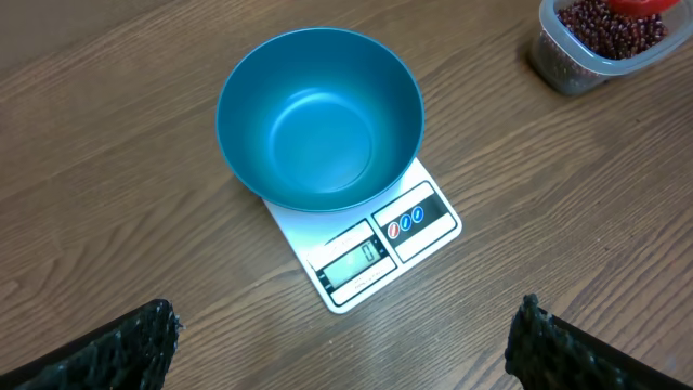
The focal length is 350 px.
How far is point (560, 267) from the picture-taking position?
0.35m

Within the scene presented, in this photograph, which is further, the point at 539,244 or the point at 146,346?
the point at 539,244

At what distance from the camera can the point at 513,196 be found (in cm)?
36.9

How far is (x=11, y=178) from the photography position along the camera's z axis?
37.0cm

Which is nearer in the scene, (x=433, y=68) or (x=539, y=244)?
(x=539, y=244)

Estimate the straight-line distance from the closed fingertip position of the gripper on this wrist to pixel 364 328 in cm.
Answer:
24.7

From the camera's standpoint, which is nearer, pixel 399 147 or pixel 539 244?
pixel 399 147

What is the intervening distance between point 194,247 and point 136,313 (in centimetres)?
28.7

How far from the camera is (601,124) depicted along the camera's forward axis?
39.8 centimetres

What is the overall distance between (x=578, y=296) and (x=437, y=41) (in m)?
0.32

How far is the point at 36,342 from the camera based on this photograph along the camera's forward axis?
0.32m

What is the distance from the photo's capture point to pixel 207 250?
0.35 metres

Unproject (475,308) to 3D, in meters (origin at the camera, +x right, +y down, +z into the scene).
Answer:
(0.121, 0.107, 0.333)

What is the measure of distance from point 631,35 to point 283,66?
1.242 feet

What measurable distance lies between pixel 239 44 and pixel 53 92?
0.725 feet

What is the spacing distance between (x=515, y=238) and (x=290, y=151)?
0.24m

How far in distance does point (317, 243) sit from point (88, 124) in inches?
11.76

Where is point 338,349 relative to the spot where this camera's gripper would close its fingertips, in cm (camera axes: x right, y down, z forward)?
(-0.8, 10.6, 22.4)

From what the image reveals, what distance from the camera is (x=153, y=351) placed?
0.09 metres

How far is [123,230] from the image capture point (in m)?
0.35

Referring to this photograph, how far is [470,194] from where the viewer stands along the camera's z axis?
1.209ft

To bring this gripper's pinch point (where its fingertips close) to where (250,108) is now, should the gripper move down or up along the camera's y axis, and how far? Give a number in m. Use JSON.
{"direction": "up", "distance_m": 0.113}

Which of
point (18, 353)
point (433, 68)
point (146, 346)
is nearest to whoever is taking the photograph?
point (146, 346)

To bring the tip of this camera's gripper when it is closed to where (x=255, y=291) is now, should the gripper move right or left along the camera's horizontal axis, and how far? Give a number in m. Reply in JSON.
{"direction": "left", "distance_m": 0.088}

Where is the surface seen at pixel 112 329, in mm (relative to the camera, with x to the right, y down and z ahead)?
(-49, 28, 73)

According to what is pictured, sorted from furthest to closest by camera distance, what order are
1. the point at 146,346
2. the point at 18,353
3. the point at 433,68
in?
the point at 433,68, the point at 18,353, the point at 146,346

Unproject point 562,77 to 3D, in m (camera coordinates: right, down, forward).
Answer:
(0.235, -0.130, 0.382)
